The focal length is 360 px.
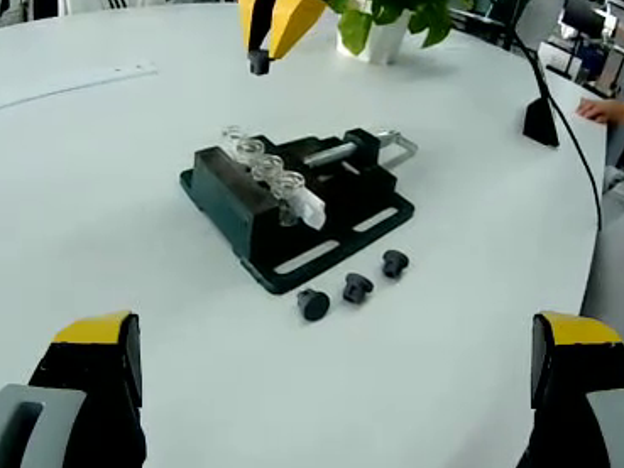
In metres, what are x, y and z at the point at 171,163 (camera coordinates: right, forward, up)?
(-0.125, 0.296, 0.059)

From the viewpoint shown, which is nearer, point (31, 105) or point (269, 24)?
point (269, 24)

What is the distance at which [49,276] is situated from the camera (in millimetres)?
184

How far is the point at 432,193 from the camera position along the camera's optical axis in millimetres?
332

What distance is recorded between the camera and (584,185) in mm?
418

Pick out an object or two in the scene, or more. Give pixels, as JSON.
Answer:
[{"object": "vise", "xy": [322, 230]}, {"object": "black stand", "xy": [541, 119]}]

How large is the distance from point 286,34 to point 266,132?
0.179m

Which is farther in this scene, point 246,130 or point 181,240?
point 246,130

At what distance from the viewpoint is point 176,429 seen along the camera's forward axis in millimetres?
143

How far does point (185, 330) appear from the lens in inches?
7.29

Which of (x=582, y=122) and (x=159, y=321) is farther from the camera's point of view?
(x=582, y=122)

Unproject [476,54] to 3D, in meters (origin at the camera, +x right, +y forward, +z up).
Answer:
(0.585, 1.056, 0.617)

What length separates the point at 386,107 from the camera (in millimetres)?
481

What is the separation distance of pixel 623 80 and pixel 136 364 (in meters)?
5.657

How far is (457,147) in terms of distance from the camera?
424mm

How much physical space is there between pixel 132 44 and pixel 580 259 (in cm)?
74.4

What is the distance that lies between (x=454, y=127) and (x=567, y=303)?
32.3 centimetres

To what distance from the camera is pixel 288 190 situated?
8.43 inches
